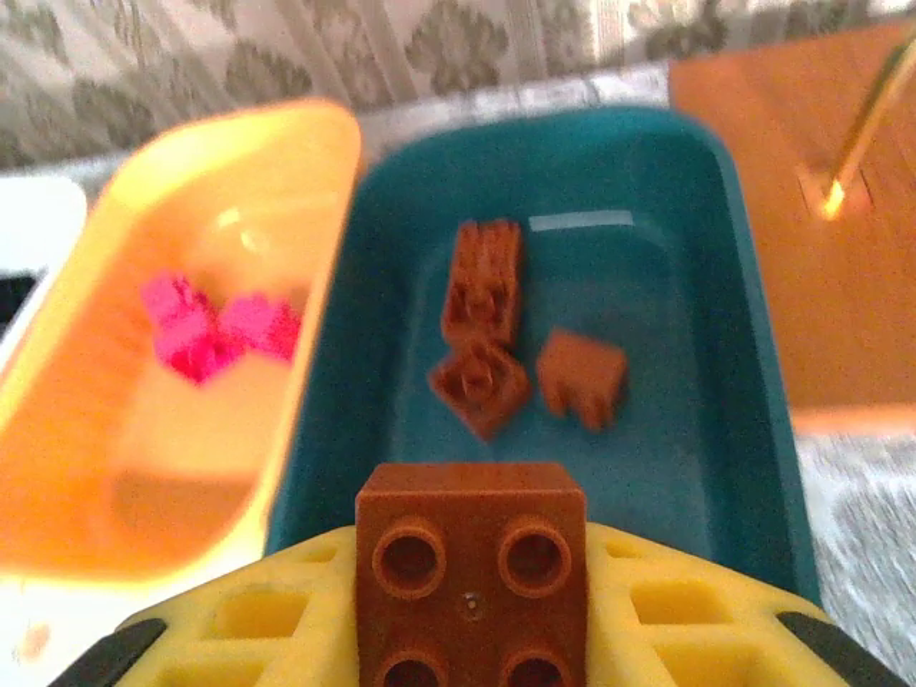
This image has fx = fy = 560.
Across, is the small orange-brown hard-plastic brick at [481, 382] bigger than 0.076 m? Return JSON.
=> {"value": false}
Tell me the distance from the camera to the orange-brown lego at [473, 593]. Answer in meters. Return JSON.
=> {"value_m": 0.074}
